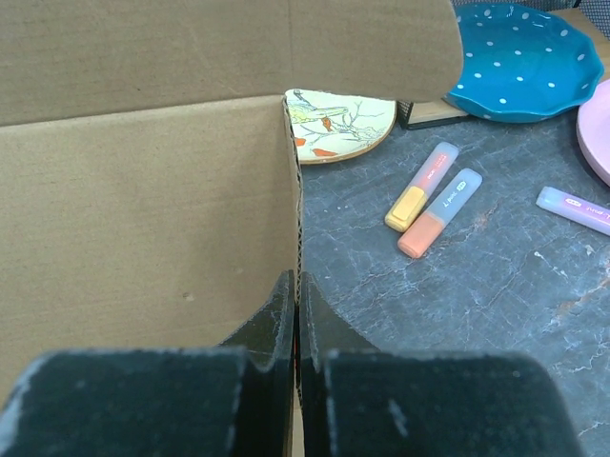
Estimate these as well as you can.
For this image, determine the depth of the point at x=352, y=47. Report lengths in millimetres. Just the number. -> 115
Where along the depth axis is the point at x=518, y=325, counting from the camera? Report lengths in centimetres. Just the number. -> 30.2
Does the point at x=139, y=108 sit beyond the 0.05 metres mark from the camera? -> yes
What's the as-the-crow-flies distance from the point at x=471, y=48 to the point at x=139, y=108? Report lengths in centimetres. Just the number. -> 44.1
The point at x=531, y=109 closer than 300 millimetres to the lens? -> no
